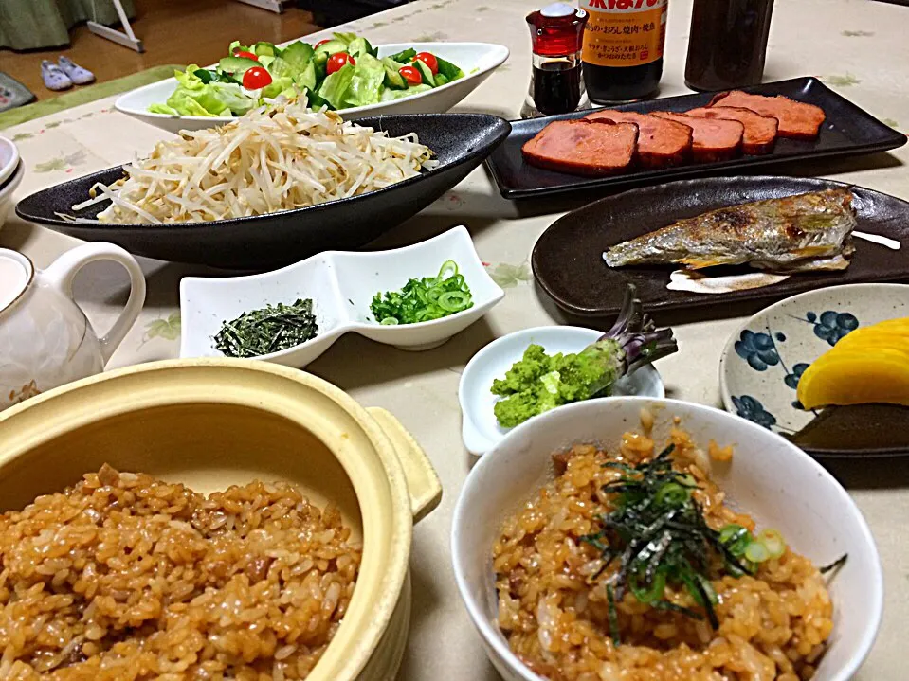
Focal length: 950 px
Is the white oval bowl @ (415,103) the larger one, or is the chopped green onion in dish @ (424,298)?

The white oval bowl

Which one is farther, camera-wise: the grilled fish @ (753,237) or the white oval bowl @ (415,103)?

The white oval bowl

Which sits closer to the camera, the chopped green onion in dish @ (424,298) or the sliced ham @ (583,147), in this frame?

The chopped green onion in dish

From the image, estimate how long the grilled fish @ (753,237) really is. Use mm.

151 mm

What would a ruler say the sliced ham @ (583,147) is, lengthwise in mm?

81 mm

